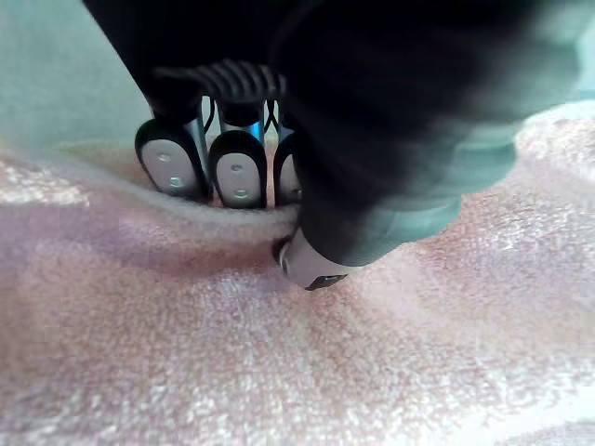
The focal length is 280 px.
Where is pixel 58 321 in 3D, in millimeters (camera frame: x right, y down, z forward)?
(-97, 35, 110)

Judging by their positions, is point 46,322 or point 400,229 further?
point 46,322

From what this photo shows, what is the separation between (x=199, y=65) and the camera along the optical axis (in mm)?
64

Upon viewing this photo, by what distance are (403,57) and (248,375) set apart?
0.107 metres

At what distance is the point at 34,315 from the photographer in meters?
0.110

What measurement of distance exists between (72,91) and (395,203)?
19.1 centimetres

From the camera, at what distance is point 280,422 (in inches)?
3.93

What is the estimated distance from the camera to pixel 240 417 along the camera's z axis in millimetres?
100

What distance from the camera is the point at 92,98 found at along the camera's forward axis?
0.515 ft

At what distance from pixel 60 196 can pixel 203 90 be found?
10.4 cm

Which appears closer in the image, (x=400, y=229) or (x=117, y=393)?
(x=400, y=229)

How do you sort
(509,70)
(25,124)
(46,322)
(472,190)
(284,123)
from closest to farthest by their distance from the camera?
(509,70), (472,190), (284,123), (46,322), (25,124)

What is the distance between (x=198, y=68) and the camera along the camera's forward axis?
0.065 m

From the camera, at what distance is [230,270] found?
10.7cm

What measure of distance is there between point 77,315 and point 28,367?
0.022m

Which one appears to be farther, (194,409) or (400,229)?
(194,409)

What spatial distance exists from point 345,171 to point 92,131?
0.157m

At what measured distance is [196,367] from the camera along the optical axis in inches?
4.18

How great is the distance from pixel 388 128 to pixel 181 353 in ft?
0.348

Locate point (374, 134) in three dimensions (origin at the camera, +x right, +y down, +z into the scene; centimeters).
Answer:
(1.3, -1.9, 5.5)

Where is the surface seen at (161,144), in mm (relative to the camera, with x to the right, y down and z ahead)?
(-47, -29, 91)

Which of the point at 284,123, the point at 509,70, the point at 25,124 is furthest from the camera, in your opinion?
the point at 25,124

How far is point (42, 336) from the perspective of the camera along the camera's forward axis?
10.7 cm
